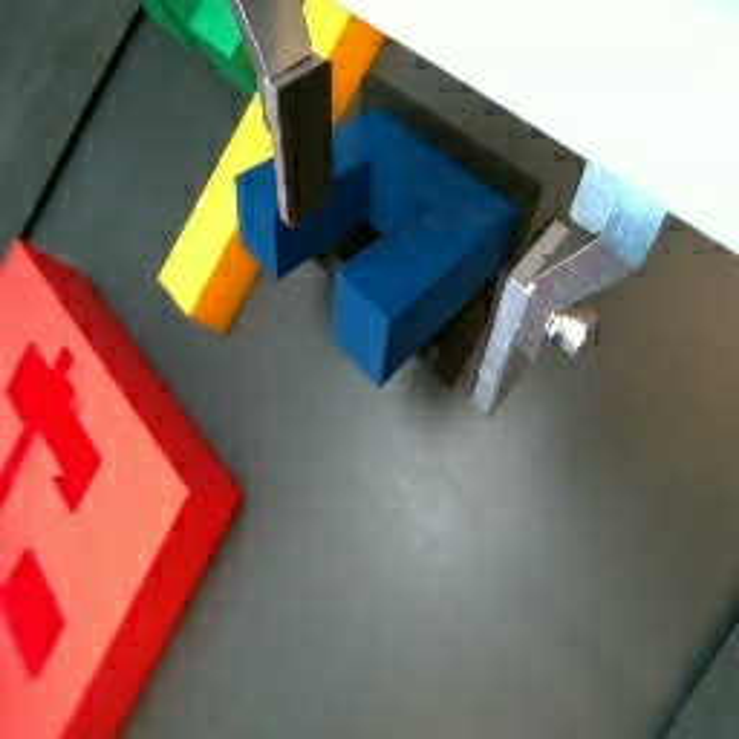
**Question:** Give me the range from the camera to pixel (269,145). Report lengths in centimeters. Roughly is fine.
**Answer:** About 29 cm.

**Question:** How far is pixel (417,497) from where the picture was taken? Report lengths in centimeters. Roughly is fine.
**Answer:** About 26 cm.

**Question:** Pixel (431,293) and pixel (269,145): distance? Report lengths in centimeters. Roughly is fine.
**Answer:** About 15 cm.

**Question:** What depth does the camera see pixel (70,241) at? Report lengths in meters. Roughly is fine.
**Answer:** About 0.40 m.

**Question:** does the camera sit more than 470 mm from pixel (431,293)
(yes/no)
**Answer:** No.

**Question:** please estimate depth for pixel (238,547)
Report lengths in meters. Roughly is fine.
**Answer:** About 0.29 m.

